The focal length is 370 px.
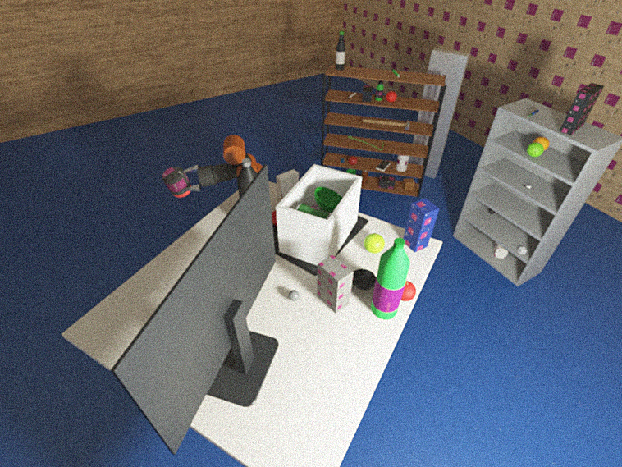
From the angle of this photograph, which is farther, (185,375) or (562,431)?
(562,431)

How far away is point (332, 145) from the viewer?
282.7 centimetres

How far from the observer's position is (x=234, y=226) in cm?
84.2

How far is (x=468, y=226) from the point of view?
8.538 feet

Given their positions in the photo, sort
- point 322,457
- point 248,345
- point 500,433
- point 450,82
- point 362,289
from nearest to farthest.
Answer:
point 322,457 → point 248,345 → point 362,289 → point 500,433 → point 450,82

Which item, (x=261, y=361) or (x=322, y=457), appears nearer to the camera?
(x=322, y=457)

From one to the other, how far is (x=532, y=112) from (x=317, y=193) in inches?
50.16

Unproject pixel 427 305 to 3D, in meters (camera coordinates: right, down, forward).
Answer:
(0.674, 0.419, 2.168)

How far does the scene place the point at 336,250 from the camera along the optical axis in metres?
1.416

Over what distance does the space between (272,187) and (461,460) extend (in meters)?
1.441

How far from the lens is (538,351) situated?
1.953 meters

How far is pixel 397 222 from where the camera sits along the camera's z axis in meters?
2.709

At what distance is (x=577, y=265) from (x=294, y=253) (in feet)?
6.710

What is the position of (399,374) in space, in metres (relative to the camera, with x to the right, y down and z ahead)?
(0.439, 0.702, 1.857)

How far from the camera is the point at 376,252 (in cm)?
139.9

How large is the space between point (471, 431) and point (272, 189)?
1.409m

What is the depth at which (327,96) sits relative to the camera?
2645mm
